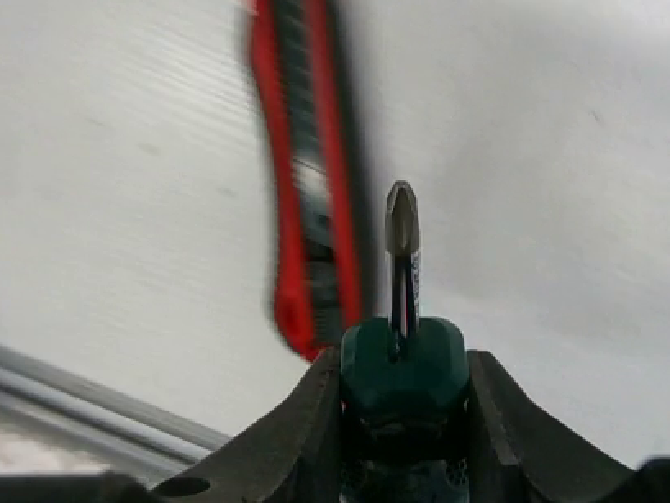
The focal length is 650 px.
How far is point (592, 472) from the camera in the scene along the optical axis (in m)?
0.074

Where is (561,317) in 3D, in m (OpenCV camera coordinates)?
(0.079, 0.023, 0.217)

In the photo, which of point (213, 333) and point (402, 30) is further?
point (213, 333)

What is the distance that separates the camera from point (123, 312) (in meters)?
0.271

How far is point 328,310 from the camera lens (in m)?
0.225

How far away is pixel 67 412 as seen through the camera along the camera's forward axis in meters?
0.301

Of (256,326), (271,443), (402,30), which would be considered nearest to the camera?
(271,443)

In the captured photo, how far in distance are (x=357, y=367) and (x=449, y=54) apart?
116mm

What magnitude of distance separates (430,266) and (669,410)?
10.1 centimetres

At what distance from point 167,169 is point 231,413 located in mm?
104

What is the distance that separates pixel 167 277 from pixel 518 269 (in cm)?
13.4

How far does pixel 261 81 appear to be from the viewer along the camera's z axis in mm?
205

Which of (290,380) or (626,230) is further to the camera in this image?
(290,380)

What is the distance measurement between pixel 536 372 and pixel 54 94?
20.1 cm

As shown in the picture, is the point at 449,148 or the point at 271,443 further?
the point at 449,148

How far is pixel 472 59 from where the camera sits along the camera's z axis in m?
0.197

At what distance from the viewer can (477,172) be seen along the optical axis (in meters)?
0.209

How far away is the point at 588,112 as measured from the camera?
7.54 inches

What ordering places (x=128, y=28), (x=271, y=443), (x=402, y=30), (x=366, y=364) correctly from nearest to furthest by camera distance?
(x=271, y=443) < (x=366, y=364) < (x=402, y=30) < (x=128, y=28)

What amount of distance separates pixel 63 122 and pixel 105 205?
0.033 metres

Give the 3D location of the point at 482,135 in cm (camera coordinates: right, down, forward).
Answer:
(4.7, -3.7, 20.4)

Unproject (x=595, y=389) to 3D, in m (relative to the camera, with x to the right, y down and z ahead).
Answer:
(0.094, 0.050, 0.223)

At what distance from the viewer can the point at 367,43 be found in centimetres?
20.5
